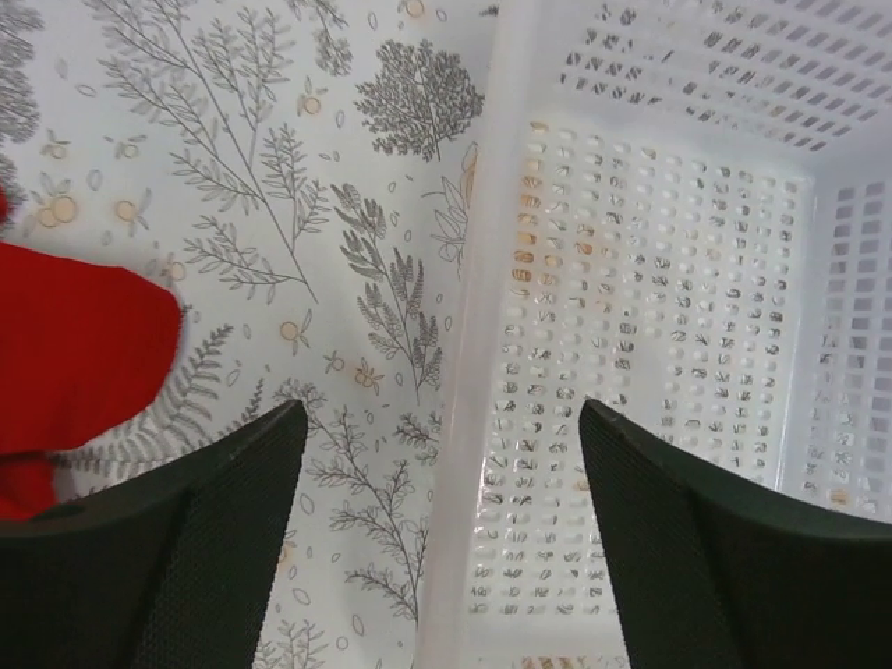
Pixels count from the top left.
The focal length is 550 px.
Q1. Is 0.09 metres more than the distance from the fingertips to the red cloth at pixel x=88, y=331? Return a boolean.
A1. False

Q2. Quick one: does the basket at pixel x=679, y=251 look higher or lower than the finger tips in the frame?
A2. Higher.

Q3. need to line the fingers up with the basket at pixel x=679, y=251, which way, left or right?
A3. Right.

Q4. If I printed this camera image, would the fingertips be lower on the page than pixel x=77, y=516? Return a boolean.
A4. False.

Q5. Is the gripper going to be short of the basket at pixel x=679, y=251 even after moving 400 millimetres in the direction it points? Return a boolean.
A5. False

